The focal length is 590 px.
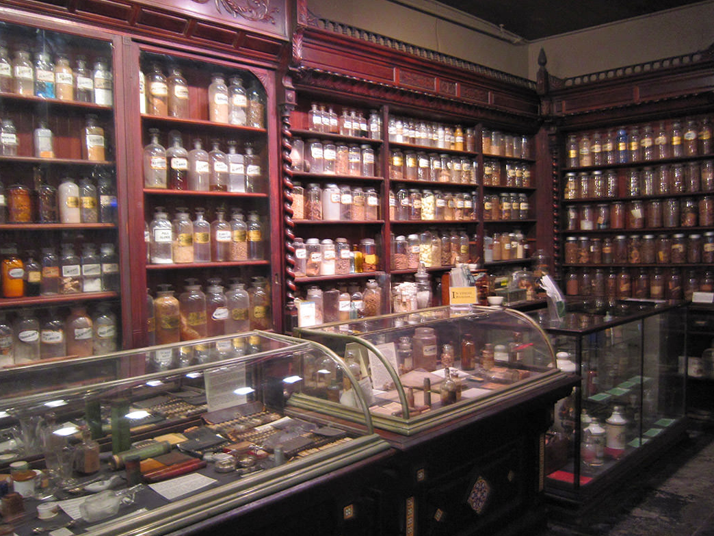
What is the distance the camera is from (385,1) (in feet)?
15.1

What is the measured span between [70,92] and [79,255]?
0.75 meters

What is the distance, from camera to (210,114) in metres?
3.22

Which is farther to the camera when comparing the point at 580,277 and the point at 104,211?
the point at 580,277

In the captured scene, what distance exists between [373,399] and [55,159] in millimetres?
1760

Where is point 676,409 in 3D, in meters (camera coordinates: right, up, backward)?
(2.28, -1.01, -4.16)

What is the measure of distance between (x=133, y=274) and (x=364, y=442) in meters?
1.51

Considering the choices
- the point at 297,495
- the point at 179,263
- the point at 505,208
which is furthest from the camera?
the point at 505,208

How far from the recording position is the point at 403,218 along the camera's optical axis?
14.2 ft

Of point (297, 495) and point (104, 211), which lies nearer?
point (297, 495)

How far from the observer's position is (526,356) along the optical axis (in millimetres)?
2924

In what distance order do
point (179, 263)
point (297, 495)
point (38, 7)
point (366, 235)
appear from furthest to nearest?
point (366, 235)
point (179, 263)
point (38, 7)
point (297, 495)

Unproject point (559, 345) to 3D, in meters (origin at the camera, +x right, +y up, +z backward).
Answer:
(1.08, -0.41, -3.12)

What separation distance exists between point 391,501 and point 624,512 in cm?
178

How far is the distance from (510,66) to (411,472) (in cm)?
473

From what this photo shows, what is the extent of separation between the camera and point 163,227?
9.87 feet

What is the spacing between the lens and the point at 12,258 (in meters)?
2.59

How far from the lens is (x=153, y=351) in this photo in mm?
2123

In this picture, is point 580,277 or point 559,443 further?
point 580,277

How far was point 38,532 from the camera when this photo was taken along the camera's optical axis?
1399 millimetres

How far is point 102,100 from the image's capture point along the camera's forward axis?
278 cm

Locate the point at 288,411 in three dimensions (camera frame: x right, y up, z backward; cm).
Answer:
(-26, -55, -227)

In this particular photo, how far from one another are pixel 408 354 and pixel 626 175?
344cm
